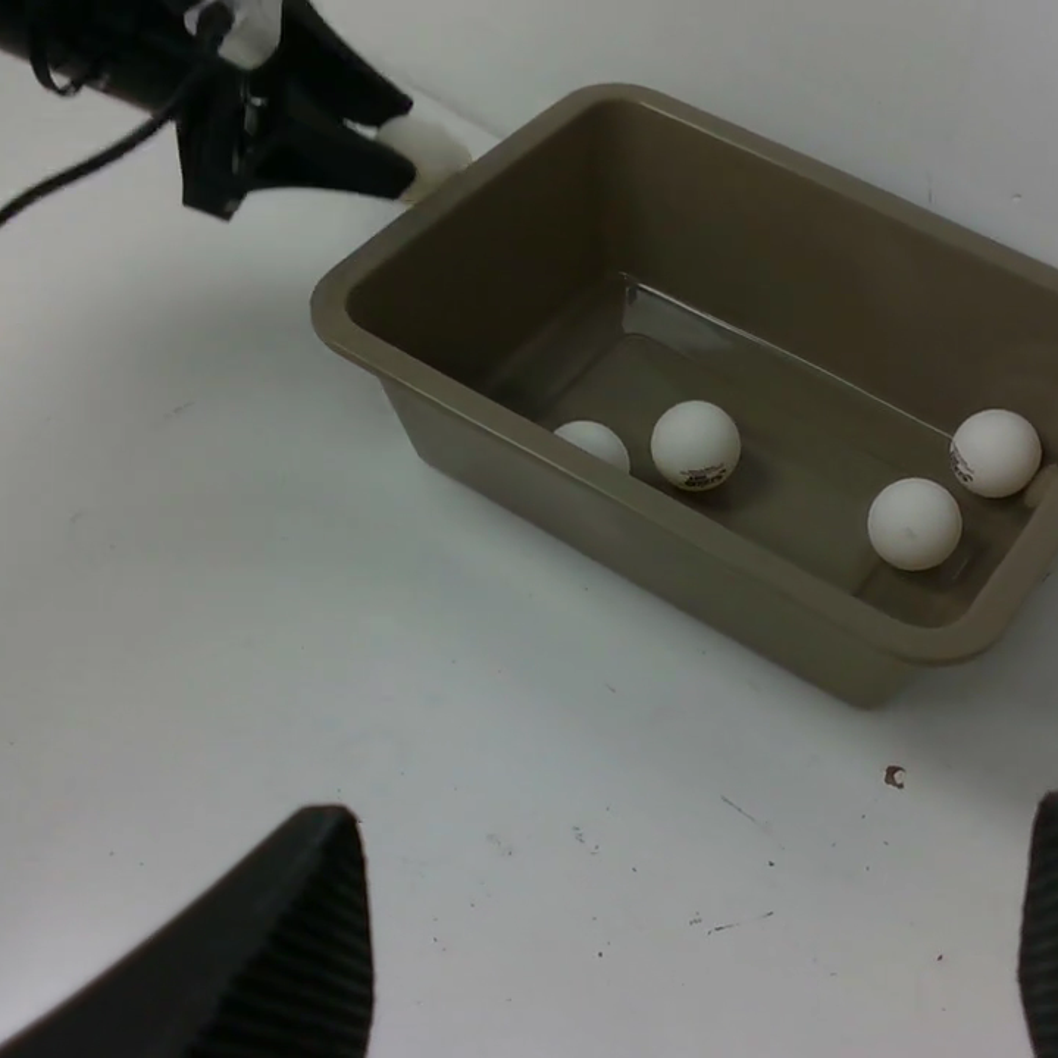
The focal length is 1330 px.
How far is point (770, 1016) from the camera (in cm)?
46.1
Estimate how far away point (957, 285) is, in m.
0.599
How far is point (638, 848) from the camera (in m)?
0.499
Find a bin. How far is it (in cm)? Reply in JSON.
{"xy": [631, 538], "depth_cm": 53.1}
